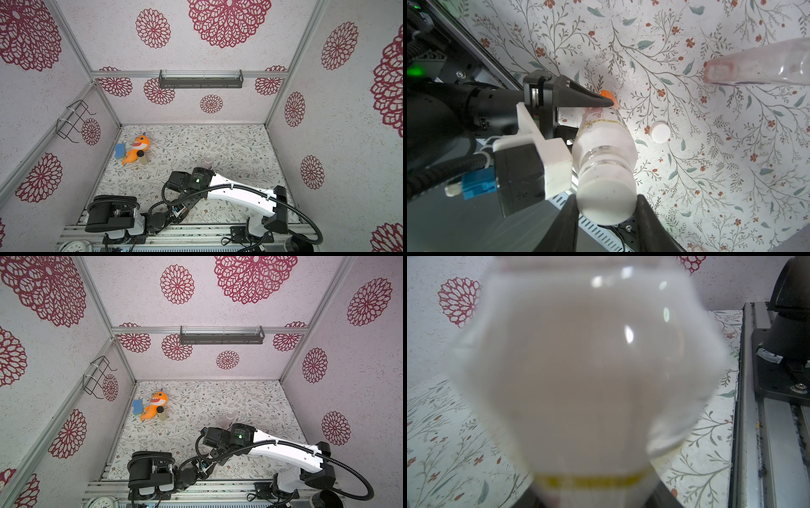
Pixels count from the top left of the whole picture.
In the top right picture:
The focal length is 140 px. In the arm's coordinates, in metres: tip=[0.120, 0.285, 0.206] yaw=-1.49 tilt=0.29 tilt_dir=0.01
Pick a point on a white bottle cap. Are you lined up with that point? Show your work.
White bottle cap: pixel (606, 200)
Where the gripper would land: (607, 203)
Gap right in the picture ≈ 0.000 m
Gap up in the picture ≈ 0.010 m
Picture right, in the arm's axes = (cos(yaw), sin(yaw)) = (cos(-1.49), sin(-1.49)) = (0.081, -0.997)
Picture up, in the arm's axes = (-sin(yaw), cos(yaw)) = (0.997, 0.081)
Move = gap right * picture right + gap up * picture up = 0.000 * (0.081, -0.997) + 0.010 * (0.997, 0.081) = (0.010, 0.001) m
Target = tip + move = (0.120, 0.285) + (0.010, 0.001) = (0.130, 0.286) m
Length of the move = sqrt(0.010^2 + 0.001^2) = 0.010 m
Lined up (within 0.02 m)? 0.010 < 0.02, so yes
